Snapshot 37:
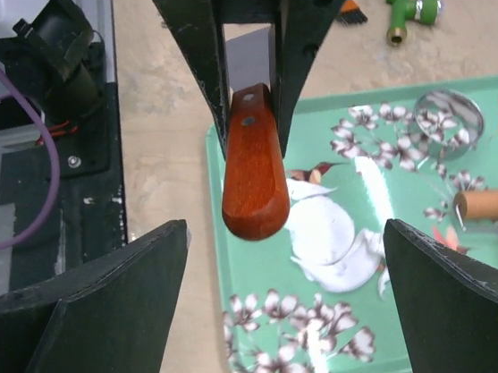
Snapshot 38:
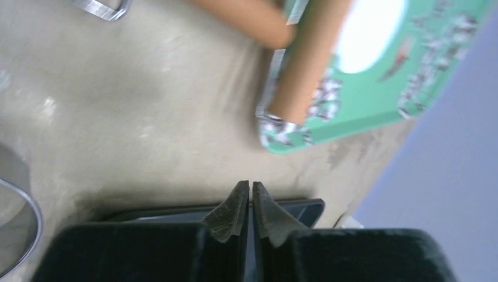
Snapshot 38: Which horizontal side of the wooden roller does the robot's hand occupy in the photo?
left
